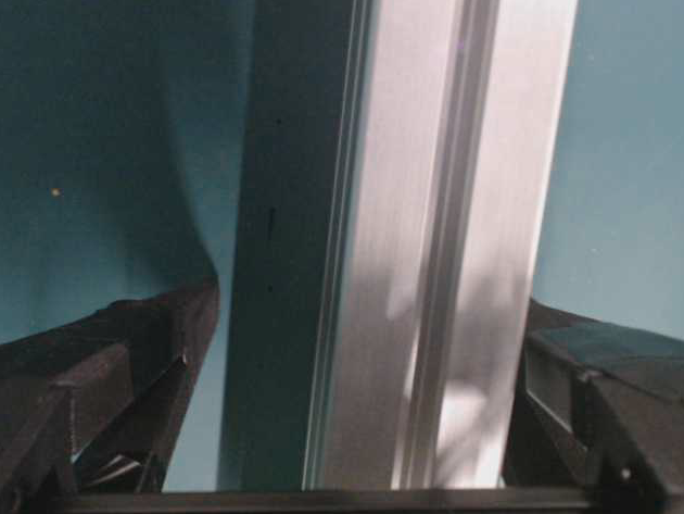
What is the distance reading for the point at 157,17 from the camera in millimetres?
154

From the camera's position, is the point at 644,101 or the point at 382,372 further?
the point at 644,101

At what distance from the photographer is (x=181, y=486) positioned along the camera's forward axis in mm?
180

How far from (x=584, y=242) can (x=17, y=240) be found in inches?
5.36

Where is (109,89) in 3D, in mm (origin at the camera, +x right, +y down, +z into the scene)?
(-53, -38, 156)

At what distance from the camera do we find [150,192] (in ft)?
0.53

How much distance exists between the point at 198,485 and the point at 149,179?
80 mm

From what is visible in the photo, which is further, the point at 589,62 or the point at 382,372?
the point at 589,62

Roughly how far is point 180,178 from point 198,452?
0.233ft

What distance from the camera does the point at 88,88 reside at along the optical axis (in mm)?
156

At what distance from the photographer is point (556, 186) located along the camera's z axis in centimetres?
16.7

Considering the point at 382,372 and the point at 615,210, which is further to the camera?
the point at 615,210

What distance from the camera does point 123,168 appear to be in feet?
0.52

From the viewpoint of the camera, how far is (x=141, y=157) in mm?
159

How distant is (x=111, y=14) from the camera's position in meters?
0.15

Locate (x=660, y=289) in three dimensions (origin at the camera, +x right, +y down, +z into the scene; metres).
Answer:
(0.079, 0.008, 0.172)

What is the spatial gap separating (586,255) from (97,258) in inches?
4.66

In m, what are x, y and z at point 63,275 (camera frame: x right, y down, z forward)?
(-0.067, 0.004, 0.164)

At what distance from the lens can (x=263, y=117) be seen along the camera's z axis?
0.16 metres

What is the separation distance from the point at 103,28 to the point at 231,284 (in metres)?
0.07
